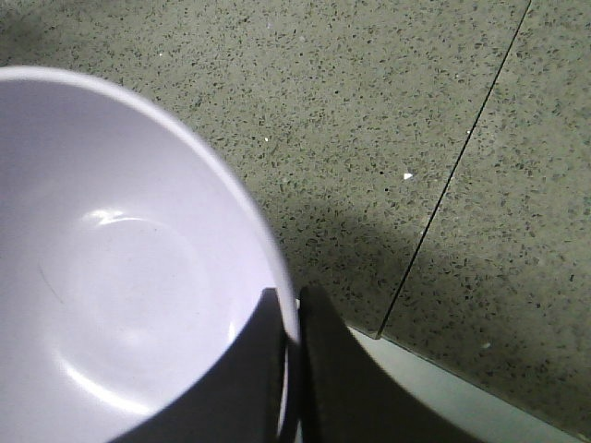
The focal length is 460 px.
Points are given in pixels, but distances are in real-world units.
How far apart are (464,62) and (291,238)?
14.5cm

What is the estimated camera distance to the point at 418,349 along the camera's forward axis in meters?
0.23

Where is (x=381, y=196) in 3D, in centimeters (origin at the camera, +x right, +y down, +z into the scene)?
(4.9, -0.6, 25.9)

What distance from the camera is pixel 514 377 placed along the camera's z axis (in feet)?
0.72

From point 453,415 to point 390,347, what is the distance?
0.04 m

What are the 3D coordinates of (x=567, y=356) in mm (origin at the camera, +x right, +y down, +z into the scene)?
(128, 70, 216)

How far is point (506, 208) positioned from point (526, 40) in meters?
0.10

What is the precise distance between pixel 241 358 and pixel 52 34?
0.37 m

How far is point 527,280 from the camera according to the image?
0.23 metres

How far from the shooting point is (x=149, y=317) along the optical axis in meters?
0.16

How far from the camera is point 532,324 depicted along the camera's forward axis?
0.22 metres

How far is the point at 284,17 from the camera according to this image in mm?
311

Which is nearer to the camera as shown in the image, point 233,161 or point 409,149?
point 409,149

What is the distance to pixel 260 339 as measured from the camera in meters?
0.09

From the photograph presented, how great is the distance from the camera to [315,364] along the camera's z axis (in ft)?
0.27

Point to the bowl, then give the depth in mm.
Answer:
(119, 277), 158 mm

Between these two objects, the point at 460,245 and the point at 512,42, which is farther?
the point at 512,42

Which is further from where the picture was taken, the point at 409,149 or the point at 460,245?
the point at 409,149
